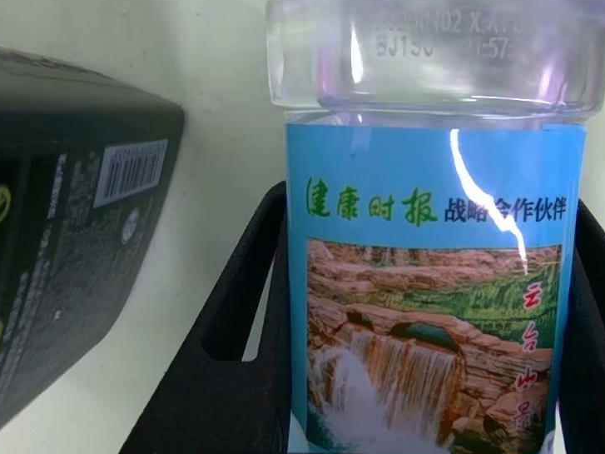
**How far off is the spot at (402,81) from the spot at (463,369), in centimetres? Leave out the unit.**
4.6

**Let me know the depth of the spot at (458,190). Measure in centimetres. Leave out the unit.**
7.8

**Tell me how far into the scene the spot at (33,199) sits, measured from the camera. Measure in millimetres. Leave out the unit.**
80

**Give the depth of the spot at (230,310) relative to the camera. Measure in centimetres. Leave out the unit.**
10.2

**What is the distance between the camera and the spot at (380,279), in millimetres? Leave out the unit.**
84

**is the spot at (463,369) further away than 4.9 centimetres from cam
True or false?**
true

